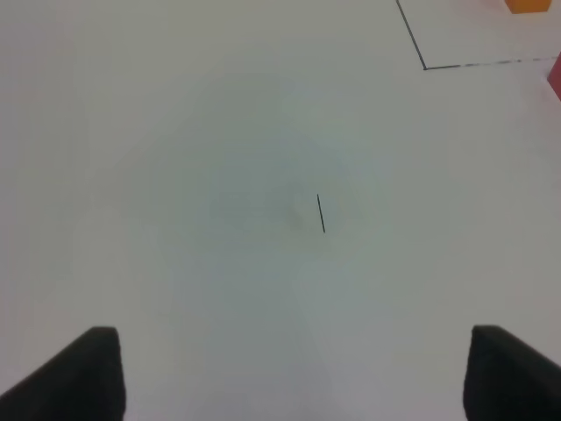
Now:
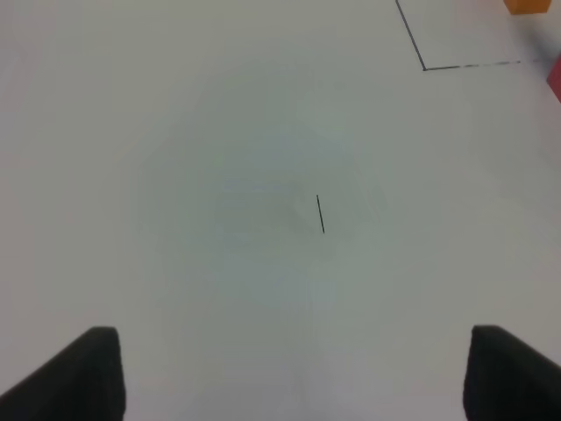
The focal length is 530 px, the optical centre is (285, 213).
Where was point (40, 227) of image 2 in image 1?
[40, 227]
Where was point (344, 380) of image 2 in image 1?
[344, 380]
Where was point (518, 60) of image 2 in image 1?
[519, 59]
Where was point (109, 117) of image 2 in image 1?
[108, 116]
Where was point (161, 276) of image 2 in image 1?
[161, 276]
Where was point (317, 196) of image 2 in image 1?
[318, 196]
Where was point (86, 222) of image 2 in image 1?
[85, 221]
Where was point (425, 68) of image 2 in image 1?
[426, 68]
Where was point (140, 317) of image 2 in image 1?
[140, 316]
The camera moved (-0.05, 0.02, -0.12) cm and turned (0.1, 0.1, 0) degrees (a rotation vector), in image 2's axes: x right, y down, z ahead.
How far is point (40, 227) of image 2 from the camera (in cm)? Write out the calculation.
In image 1: (40, 227)
Lens distortion: small
Without the rotation = (40, 227) rotated by (-0.1, -0.1, 0) degrees = (39, 228)
Parallax in x = 39 − 40 = -1 px, too small to triangulate
Estimated depth ≈ 41.9 cm
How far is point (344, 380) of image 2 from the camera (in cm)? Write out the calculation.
In image 1: (344, 380)
Lens distortion: small
Without the rotation = (344, 380) rotated by (-0.1, -0.1, 0) degrees = (343, 381)
Parallax in x = 343 − 344 = -1 px, too small to triangulate
Estimated depth ≈ 34.6 cm
